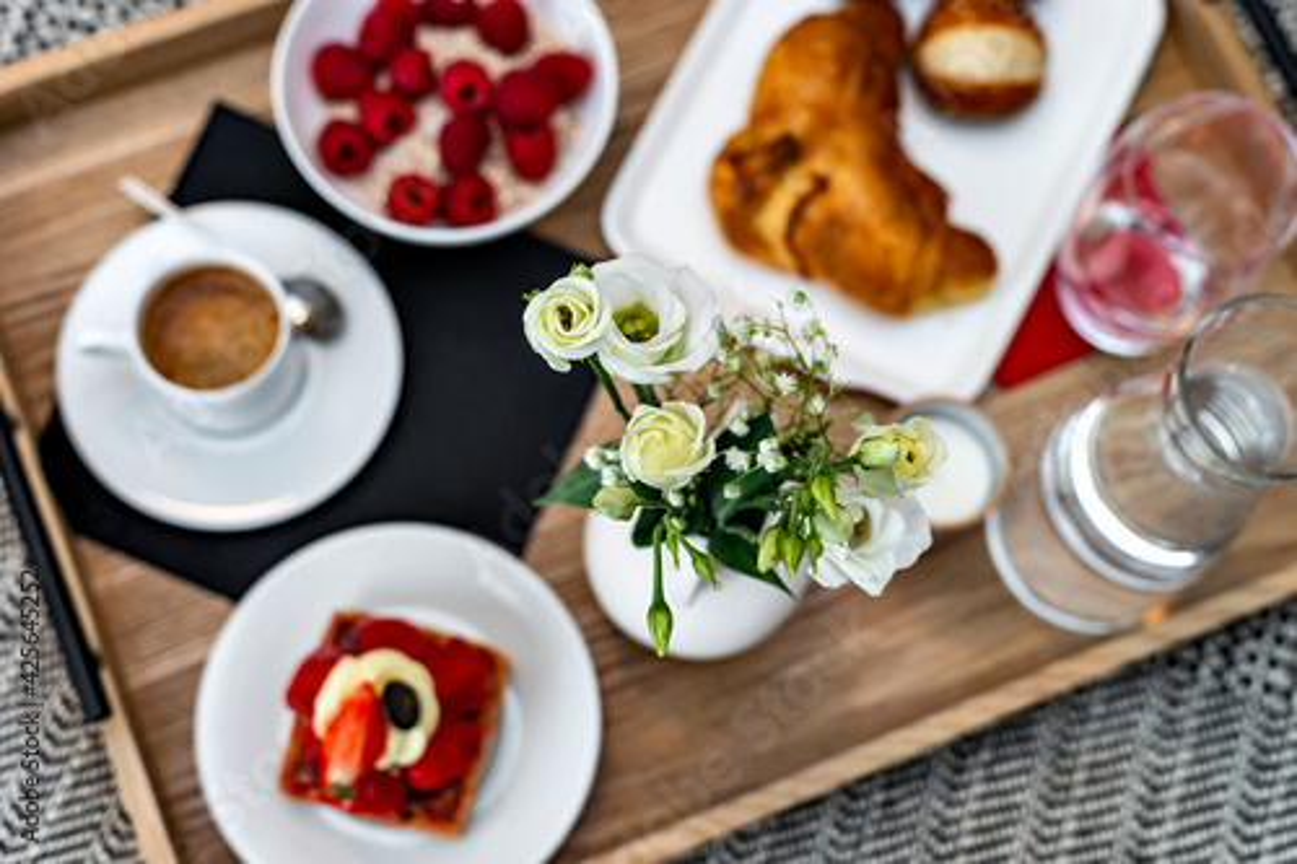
From one end to the other, the metal spoon is roughly twelve centimetres.
The breadth of the dessert on plate located at (392, 722) is about nine centimetres.
Measured across, the white saucer located at (258, 455) comes to fifteen centimetres.
The black placemat has a width of twenty-six centimetres.
Seen from the camera, the dessert on plate located at (392, 722) lies at a depth of seventy-seven centimetres.
